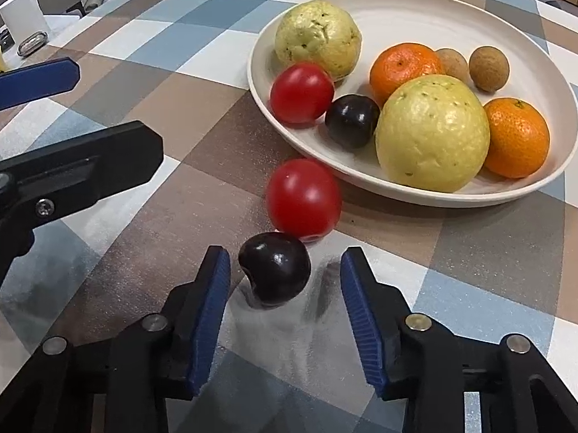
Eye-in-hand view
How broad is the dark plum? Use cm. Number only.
2.3
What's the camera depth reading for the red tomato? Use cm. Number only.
12.2
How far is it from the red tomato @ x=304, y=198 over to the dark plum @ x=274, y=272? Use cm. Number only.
2.8
